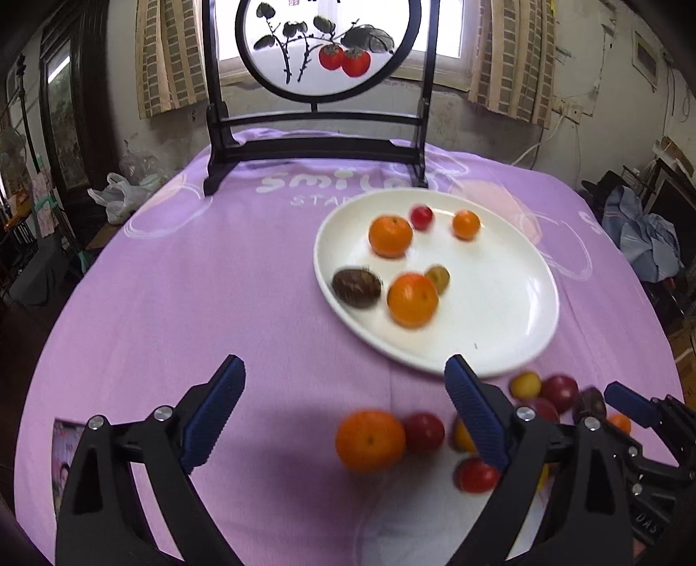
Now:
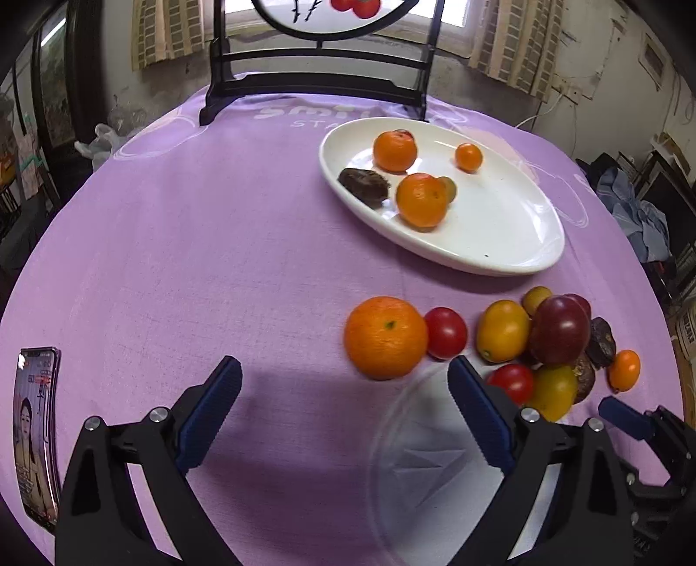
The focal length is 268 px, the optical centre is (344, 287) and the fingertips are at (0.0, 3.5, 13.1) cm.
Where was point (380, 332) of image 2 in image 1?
[362, 446]
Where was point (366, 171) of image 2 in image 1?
[358, 272]
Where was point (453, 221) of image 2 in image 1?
[445, 310]
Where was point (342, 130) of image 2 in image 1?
[338, 215]
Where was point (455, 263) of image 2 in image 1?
[439, 374]
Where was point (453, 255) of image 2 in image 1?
[433, 369]
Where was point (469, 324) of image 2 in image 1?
[447, 424]
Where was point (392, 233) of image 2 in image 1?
[378, 349]
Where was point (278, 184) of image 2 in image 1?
[279, 279]
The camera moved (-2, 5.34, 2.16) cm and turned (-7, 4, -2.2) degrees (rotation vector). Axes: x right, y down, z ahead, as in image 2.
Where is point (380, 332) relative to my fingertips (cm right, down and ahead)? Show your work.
Same point in image 1: (362, 446)
Lens distortion: too large to triangulate
Depth by eye ≈ 12.4 cm
Right of the camera = (x - centre x) · depth / focal length = (380 - 344) · 12.4 / 268 = 1.7 cm
Down from the camera = (y - centre y) · depth / focal length = (332 - 287) · 12.4 / 268 = 2.1 cm
From the fingertips = (right, down, depth) - fingertips = (1.7, 2.1, 12.4) - (0.0, 3.5, 13.1) = (1.7, -1.4, -0.7) cm
Between the fingers? maybe
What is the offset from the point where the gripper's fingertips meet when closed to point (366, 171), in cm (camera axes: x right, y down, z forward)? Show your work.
Same point in image 1: (358, 272)
Lens distortion: too large to triangulate
Depth by eye ≈ 19.5 cm
Right of the camera ≈ 1.8 cm
Down from the camera ≈ -9.0 cm
From the fingertips = (right, down, depth) - fingertips = (1.8, -9.0, 19.5) - (0.0, 3.5, 13.1) = (1.8, -12.5, 6.4) cm
Between the fingers? no
